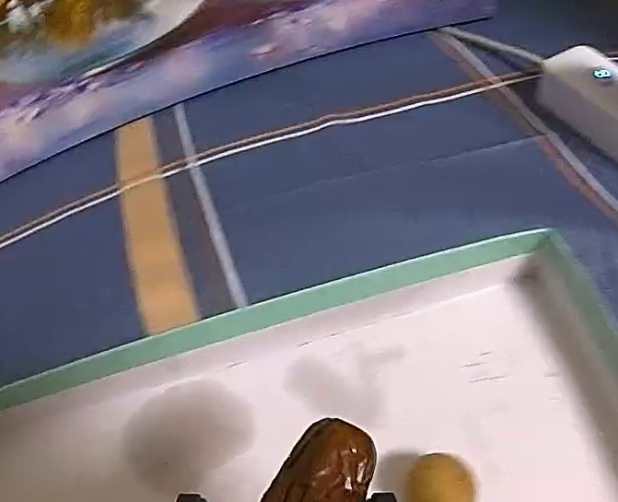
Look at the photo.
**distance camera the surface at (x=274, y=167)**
Somewhere near 312 mm.

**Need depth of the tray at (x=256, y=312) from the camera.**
I'd say 225 mm.

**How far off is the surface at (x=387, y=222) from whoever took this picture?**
Roughly 276 mm.

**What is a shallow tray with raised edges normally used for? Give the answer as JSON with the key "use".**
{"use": "holding or carrying items"}

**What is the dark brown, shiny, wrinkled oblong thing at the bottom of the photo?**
It looks like a dried date.

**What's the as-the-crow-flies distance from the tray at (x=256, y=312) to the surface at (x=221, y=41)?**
Somewhere around 218 mm.

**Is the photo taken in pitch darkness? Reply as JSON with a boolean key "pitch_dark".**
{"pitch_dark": false}

